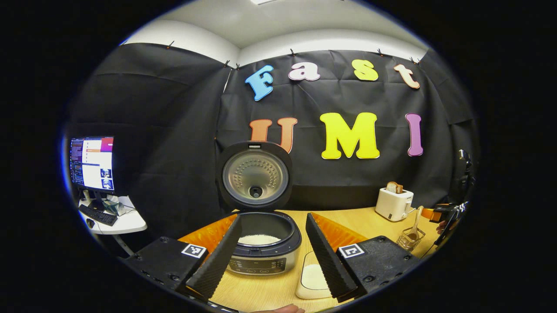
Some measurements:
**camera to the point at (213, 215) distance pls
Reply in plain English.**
It's about 34.7 in away.

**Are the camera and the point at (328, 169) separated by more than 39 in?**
No

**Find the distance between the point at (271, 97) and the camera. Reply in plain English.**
Close to 32.1 in.

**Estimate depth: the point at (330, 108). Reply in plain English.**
I'd say 26.7 in.

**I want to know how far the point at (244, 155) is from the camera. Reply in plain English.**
Roughly 13.9 in.

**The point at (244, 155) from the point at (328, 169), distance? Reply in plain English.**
Around 19.4 in.

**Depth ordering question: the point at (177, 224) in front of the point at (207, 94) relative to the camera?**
Yes

